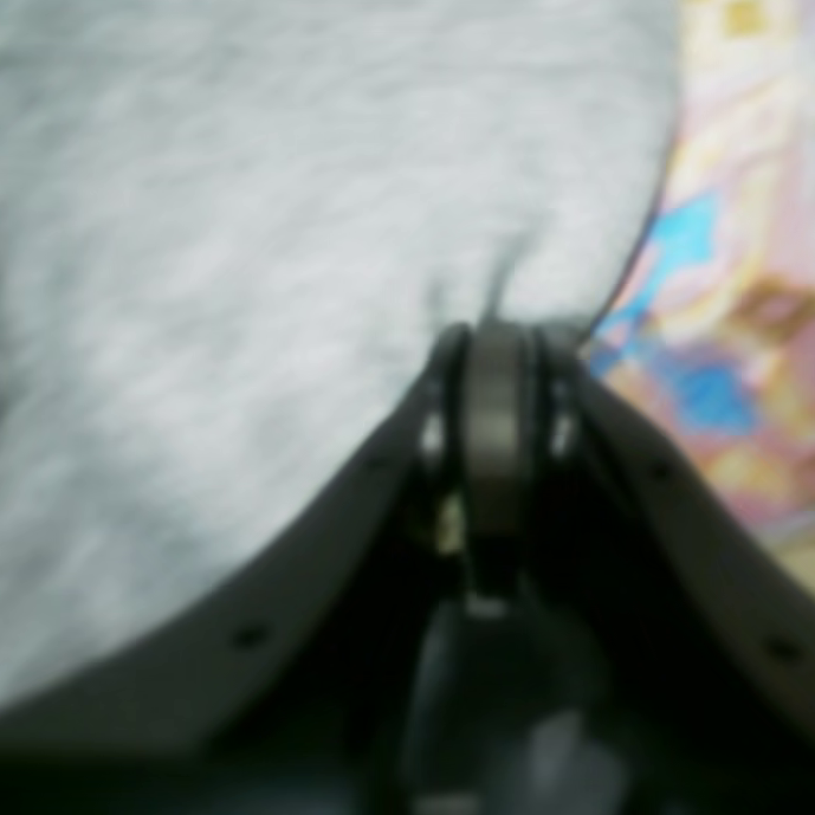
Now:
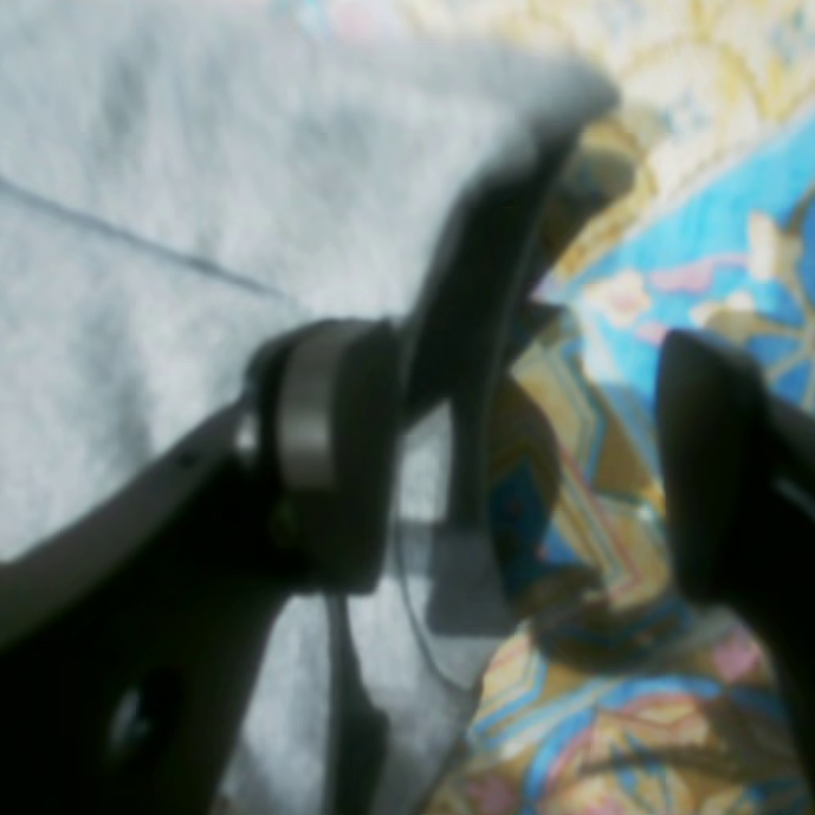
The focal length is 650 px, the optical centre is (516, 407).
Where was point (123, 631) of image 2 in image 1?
on the gripper
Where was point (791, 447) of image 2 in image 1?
on the gripper
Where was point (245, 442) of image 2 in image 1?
on the gripper
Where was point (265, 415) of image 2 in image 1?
on the gripper
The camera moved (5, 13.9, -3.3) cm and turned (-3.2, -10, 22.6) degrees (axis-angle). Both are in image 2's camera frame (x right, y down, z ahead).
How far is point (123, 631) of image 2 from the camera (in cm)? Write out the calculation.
Match in image 1: it moves with the camera, so can't triangulate
Estimated depth ~ 6.3 cm
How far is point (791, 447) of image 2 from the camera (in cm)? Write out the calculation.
Match in image 1: it moves with the camera, so can't triangulate
Estimated depth ~ 8.1 cm
